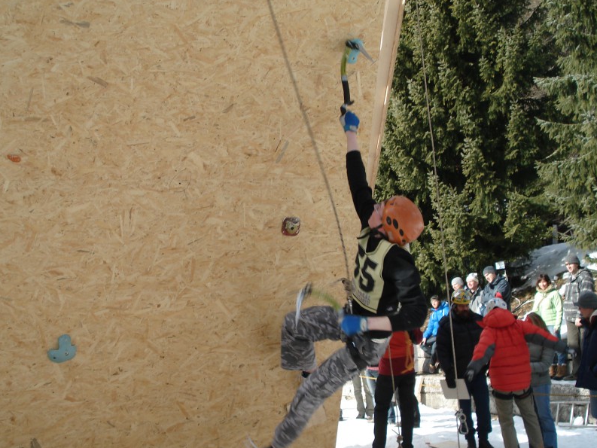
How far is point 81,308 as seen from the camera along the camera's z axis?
4570mm

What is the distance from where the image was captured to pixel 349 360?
4651 millimetres

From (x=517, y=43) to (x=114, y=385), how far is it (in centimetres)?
1381

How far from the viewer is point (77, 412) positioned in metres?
4.60

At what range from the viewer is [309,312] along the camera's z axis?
4848 millimetres

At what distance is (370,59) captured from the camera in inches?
199

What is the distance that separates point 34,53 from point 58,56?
148mm

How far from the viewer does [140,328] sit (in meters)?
4.74

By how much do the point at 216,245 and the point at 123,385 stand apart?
1.18m

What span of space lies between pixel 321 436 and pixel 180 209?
2.16m

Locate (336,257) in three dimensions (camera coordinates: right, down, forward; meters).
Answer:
(0.30, 0.26, 5.32)

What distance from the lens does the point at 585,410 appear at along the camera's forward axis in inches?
369

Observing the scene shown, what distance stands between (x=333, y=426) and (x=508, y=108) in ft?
41.5

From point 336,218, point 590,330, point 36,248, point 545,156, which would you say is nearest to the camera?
point 36,248

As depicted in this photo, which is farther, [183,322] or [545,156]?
[545,156]

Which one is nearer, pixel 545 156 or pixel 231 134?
pixel 231 134

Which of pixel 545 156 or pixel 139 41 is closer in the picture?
pixel 139 41

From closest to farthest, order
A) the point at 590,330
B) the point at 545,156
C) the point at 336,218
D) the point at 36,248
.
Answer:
the point at 36,248
the point at 336,218
the point at 590,330
the point at 545,156

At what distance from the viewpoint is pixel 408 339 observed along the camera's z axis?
311 inches

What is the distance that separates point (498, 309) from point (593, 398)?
1394 mm

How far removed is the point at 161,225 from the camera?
475cm

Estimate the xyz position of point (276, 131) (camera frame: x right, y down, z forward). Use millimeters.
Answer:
(-160, -674, 4994)

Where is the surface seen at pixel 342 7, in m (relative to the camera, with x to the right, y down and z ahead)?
(0.32, -1.57, 5.02)
